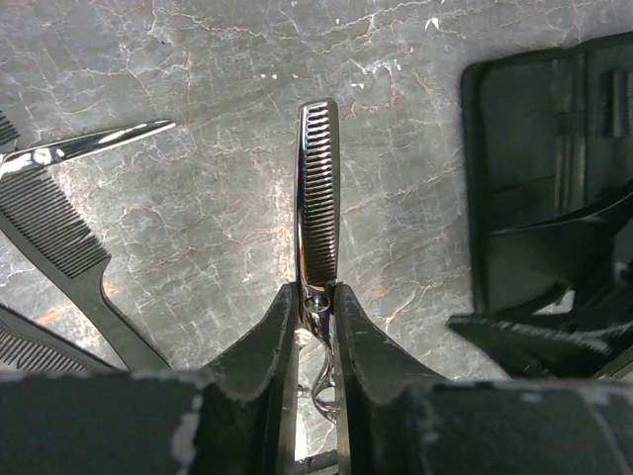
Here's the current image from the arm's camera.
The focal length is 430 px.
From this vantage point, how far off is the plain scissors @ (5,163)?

About 22.4 centimeters

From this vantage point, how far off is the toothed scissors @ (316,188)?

About 12.0 centimeters

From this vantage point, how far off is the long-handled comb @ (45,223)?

About 24.1 centimeters

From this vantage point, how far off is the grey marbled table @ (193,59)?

About 24.9 centimeters

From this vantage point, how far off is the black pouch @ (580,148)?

About 36.1 centimeters

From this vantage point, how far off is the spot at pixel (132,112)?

About 24.4 centimeters

